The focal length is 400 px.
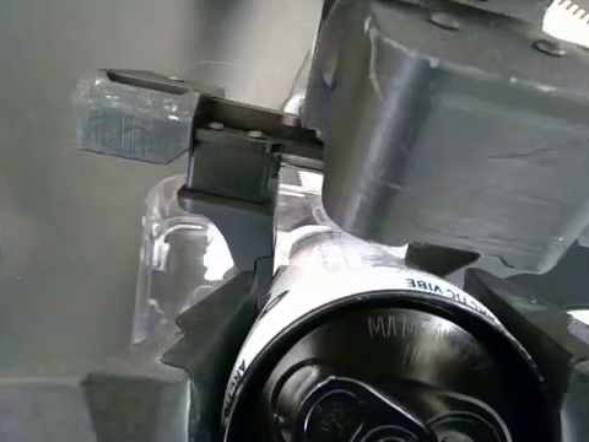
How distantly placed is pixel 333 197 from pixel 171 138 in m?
0.053

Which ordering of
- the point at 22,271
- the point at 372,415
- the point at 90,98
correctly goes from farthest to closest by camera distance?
the point at 22,271 > the point at 90,98 > the point at 372,415

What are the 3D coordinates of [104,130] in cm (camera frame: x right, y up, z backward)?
(-5.1, 2.4, -11.0)

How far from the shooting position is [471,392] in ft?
0.220

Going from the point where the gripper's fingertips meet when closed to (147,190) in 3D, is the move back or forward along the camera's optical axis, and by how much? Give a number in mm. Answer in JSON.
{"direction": "forward", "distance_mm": 275}

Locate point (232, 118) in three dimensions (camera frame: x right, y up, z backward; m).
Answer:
(-0.018, 0.030, -0.117)

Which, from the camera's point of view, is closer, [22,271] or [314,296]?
[314,296]

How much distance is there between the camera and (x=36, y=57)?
14.84 inches

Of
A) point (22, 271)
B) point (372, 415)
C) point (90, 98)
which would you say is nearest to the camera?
point (372, 415)

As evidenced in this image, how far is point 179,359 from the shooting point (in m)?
0.063

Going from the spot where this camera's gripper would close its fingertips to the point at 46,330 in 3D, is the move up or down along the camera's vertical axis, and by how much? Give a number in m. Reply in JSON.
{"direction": "down", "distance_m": 0.069}

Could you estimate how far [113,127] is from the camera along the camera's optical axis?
109 millimetres

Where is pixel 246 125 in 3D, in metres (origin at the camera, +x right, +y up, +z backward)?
(-0.014, 0.028, -0.118)

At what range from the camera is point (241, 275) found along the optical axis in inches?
4.01

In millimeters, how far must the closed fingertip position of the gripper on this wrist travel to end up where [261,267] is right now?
38

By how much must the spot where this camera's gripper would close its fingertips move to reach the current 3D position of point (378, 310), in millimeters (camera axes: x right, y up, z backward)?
(-2, 4, 39)

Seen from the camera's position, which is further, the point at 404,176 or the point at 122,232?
the point at 122,232

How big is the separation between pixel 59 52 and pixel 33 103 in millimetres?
59

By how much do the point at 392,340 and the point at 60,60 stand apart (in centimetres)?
43.0

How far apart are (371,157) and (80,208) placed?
0.353 meters

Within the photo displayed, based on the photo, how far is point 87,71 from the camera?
391mm

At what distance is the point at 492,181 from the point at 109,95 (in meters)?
0.096

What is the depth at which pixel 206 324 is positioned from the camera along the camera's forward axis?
75 millimetres

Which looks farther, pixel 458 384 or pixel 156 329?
pixel 156 329

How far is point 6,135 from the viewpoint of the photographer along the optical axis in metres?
0.353

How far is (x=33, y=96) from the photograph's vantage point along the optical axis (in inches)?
14.50

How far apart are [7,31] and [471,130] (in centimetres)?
45.3
